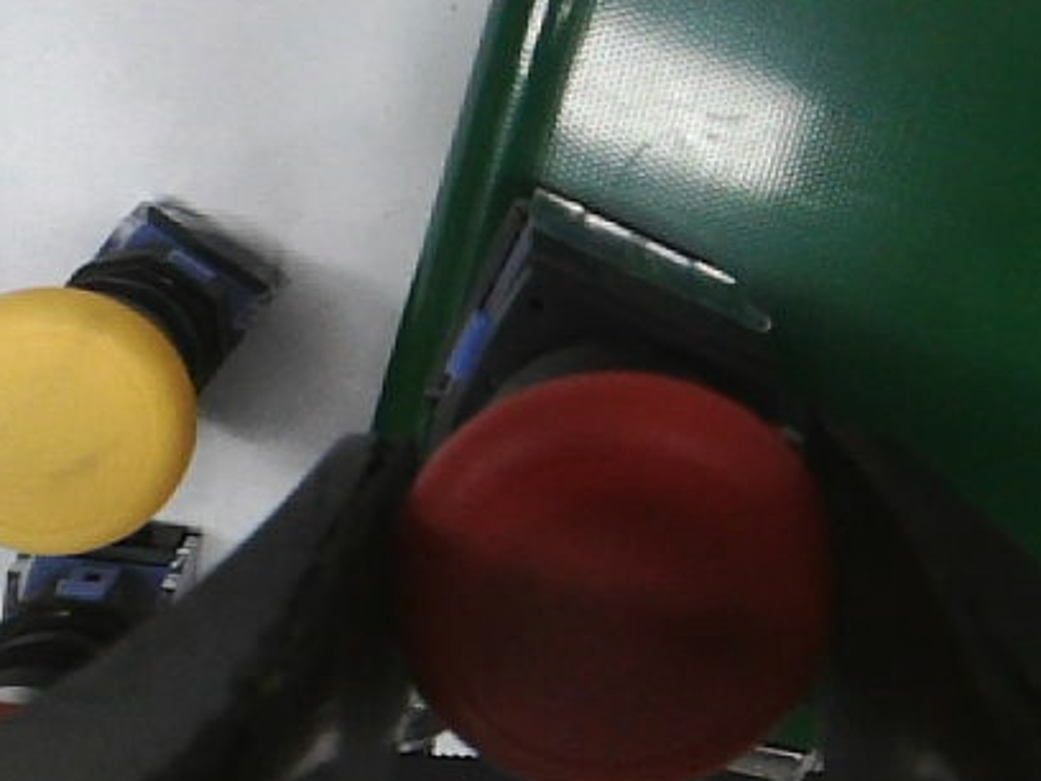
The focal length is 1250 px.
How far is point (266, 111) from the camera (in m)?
0.24
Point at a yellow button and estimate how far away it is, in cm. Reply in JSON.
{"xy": [52, 427], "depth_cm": 17.5}
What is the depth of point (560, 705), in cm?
11.0
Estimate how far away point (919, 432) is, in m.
0.19
